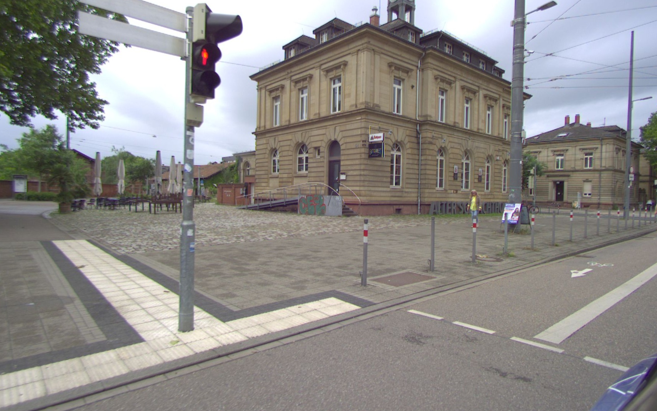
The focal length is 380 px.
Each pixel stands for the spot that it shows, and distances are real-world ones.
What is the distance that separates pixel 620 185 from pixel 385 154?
49.4m

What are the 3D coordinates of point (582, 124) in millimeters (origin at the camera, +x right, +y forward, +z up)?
(38662, 59402, 11859)

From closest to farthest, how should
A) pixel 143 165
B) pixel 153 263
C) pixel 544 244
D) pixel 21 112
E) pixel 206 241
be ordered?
1. pixel 153 263
2. pixel 206 241
3. pixel 544 244
4. pixel 21 112
5. pixel 143 165

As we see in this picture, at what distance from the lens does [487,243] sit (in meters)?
12.4

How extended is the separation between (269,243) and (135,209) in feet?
73.9

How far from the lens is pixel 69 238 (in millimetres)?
12465

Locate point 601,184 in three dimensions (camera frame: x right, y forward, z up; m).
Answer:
(37.55, 53.91, 2.81)

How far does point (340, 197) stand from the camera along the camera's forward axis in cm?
2057

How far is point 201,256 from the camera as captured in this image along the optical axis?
9.09 meters

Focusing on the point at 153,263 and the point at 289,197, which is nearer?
the point at 153,263

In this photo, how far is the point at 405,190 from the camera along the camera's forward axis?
947 inches

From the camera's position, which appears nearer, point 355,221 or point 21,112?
point 355,221

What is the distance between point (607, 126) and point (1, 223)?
7077 centimetres

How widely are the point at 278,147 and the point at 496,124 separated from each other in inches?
676

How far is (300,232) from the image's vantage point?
1402cm

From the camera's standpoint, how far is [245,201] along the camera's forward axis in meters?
32.5

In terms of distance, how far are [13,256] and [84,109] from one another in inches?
726

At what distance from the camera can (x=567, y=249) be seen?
38.1 ft

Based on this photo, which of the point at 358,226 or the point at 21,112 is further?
the point at 21,112

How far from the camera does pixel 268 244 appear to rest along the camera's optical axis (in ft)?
36.5

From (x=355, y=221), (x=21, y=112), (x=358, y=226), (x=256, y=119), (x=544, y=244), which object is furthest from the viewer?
(x=256, y=119)

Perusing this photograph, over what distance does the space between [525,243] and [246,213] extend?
16.8 metres

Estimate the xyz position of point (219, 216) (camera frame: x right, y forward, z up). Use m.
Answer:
(-6.37, 22.11, -0.60)
